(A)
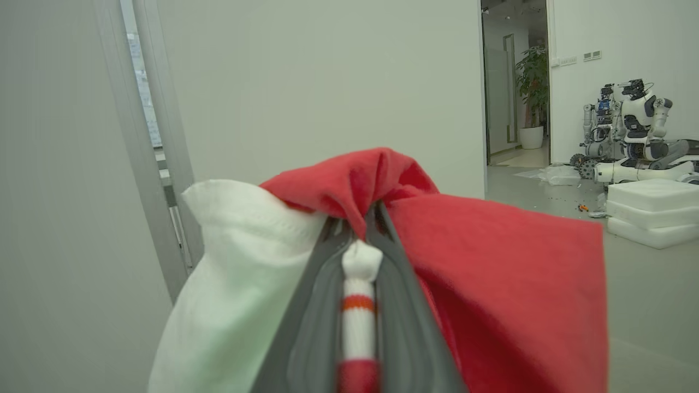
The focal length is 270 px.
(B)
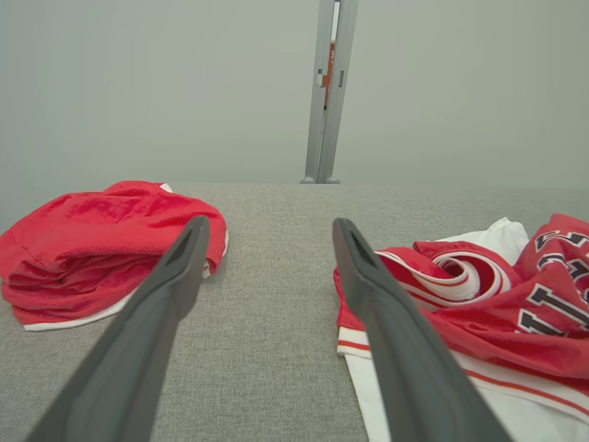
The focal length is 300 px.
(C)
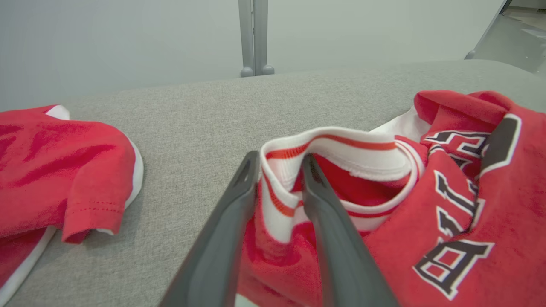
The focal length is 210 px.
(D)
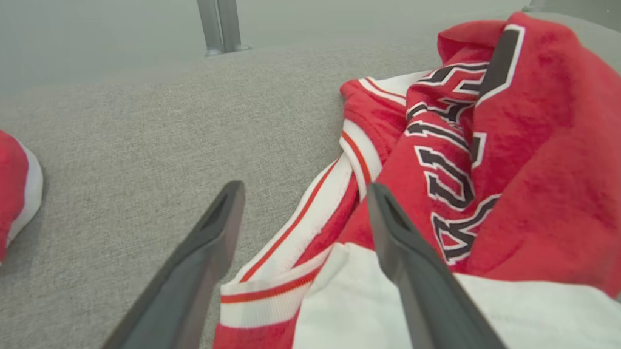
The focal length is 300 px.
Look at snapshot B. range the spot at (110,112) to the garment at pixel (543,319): 77.8 cm
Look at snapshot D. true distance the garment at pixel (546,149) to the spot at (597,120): 2.2 cm
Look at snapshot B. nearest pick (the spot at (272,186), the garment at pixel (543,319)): the garment at pixel (543,319)
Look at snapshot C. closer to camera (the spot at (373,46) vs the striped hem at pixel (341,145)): the striped hem at pixel (341,145)
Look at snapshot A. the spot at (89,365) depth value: 39.4 cm
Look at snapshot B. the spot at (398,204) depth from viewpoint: 41.8 cm
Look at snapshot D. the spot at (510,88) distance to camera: 15.2 cm
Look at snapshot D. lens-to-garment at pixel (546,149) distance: 13.8 cm
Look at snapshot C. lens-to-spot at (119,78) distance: 53.0 cm
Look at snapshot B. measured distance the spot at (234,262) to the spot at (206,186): 19.2 cm
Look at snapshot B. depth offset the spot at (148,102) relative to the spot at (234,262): 34.6 cm
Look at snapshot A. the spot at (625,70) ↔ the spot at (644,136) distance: 107.4 cm
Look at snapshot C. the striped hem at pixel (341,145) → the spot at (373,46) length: 75.3 cm
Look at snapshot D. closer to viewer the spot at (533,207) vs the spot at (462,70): the spot at (533,207)
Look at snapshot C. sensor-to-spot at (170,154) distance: 19.5 cm
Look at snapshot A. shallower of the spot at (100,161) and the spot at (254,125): the spot at (100,161)
